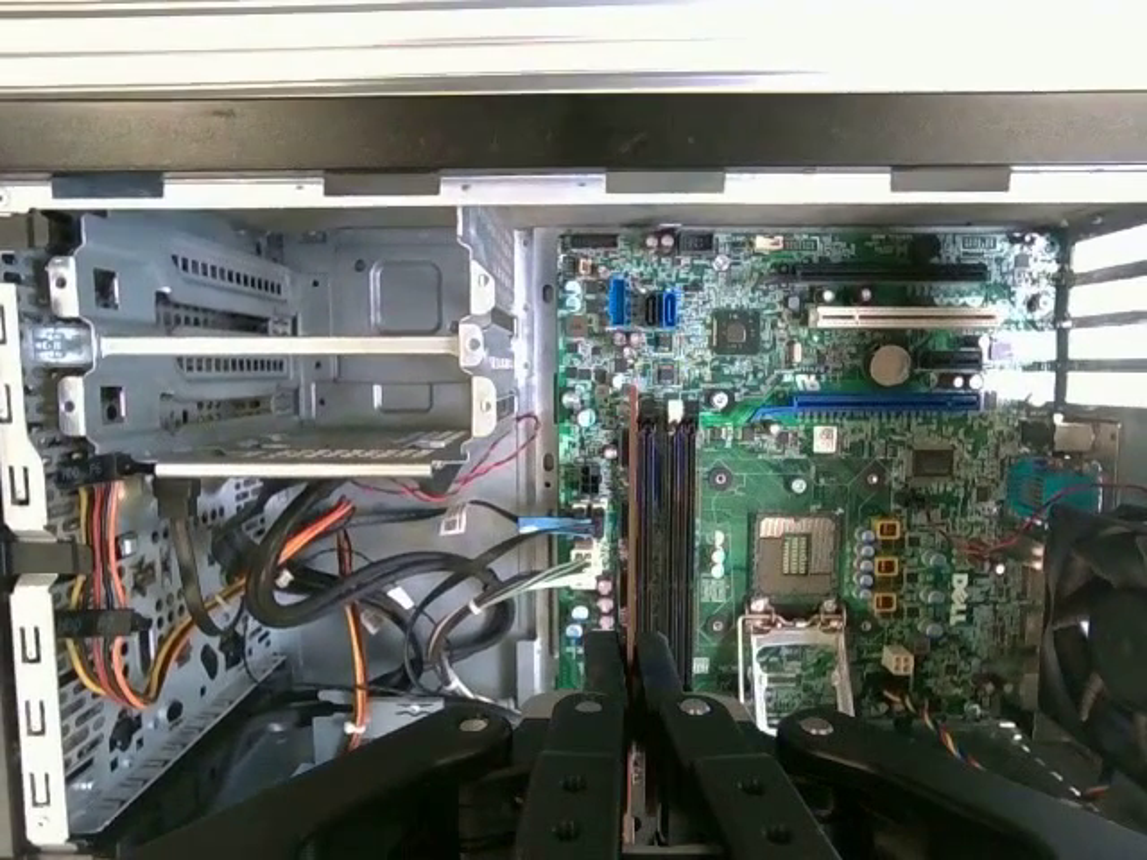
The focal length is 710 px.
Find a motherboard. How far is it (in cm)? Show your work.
Position in the image: (807, 457)
Edge pixels: (561, 479), (1097, 479)
Size in pixels = 1097 - 561 = 536 px
Actual size ≈ 23.8 cm
Depth = focal length · actual size / size in pixels = 710 · 23.8 / 536 = 31.5 cm
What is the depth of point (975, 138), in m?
0.183
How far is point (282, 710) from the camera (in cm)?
32.8
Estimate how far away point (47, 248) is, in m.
0.198
